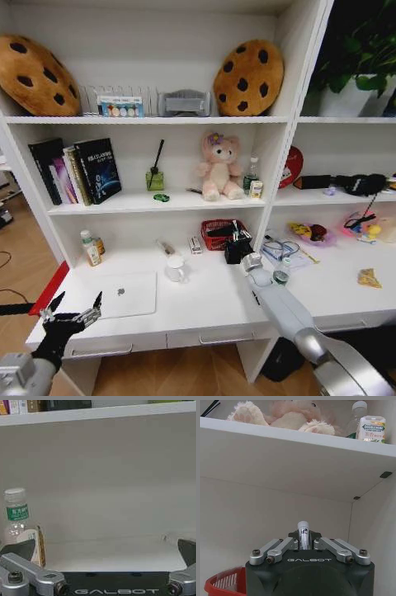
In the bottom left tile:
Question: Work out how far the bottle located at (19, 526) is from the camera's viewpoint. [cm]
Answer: 58.5 cm from the camera.

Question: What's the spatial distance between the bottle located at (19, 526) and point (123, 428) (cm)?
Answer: Roughly 35.3 cm.

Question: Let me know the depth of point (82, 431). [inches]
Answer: 29.6 in or so.

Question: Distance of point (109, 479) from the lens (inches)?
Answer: I'd say 31.0 in.

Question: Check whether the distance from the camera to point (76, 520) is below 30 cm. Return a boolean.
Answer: False

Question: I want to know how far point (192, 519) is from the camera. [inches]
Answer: Close to 32.6 in.

